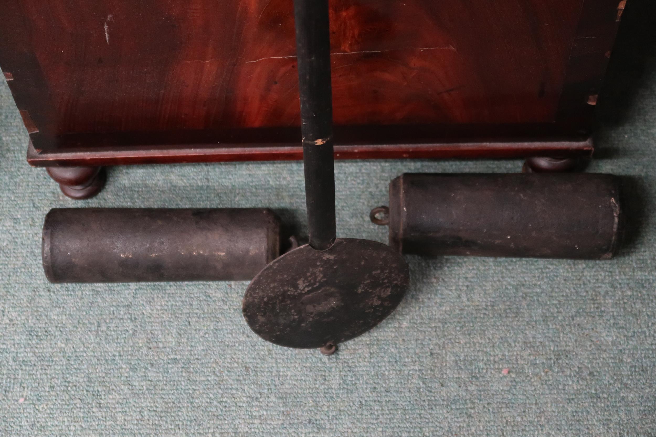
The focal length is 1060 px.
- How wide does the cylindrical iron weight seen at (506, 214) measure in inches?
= 2.7
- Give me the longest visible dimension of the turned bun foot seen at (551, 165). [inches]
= 2.1
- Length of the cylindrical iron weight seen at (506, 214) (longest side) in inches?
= 8.2
